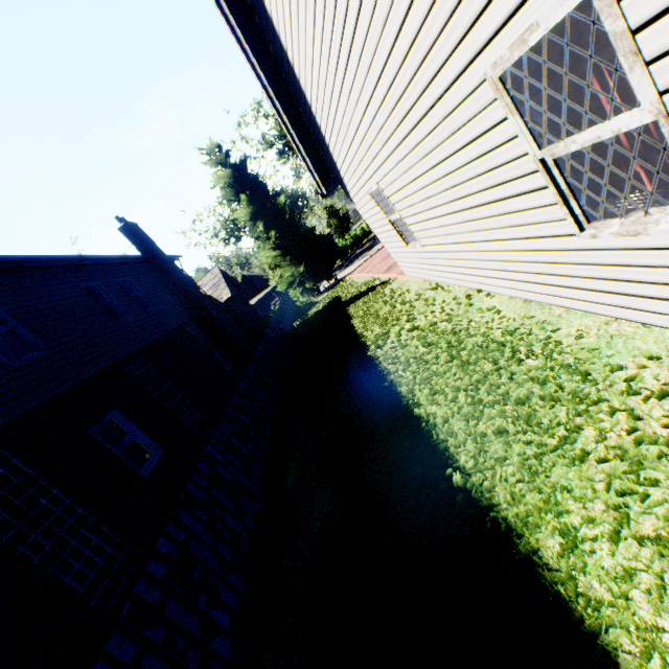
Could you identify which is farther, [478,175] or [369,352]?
[369,352]

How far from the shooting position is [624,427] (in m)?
2.44

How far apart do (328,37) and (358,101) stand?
31.7 inches

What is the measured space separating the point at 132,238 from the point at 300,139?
457 inches

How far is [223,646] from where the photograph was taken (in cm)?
298

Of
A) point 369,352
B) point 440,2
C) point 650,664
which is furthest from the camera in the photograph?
point 369,352

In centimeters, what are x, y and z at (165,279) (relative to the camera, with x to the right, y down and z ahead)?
(-805, -262, 1595)

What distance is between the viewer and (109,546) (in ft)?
19.2

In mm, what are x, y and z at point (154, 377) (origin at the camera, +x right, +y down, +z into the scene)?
(-5458, 1313, 10125)

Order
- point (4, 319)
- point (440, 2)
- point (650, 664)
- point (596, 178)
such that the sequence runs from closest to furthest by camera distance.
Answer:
point (650, 664) → point (440, 2) → point (596, 178) → point (4, 319)

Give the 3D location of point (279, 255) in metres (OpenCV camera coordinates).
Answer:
(-4.39, -6.31, 26.73)

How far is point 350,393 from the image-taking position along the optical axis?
18.3 feet

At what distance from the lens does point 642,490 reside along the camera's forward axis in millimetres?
2021

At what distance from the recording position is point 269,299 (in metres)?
56.2

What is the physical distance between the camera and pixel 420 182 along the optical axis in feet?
15.8

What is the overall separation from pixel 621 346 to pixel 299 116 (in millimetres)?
7483

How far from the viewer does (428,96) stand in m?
3.34

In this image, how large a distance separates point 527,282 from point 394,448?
2.67m

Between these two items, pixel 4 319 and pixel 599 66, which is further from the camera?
pixel 4 319

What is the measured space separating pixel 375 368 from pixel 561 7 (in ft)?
14.8

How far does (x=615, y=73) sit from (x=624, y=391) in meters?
2.22

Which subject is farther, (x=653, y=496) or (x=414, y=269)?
(x=414, y=269)

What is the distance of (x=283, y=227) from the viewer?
2531cm
